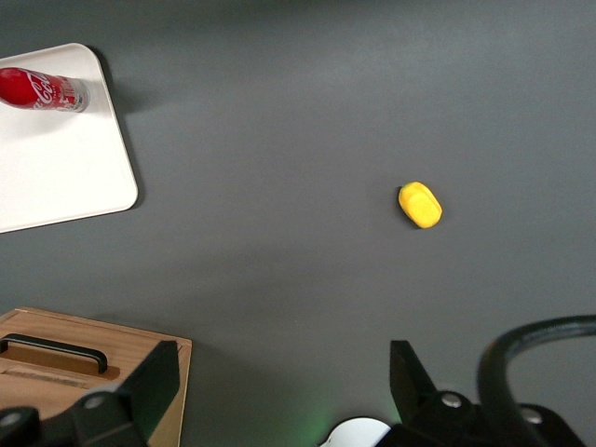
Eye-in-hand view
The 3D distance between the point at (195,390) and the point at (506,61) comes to 80.0 centimeters.
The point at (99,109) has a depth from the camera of 57.9 centimeters.
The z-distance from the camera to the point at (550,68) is 53.9 centimeters.
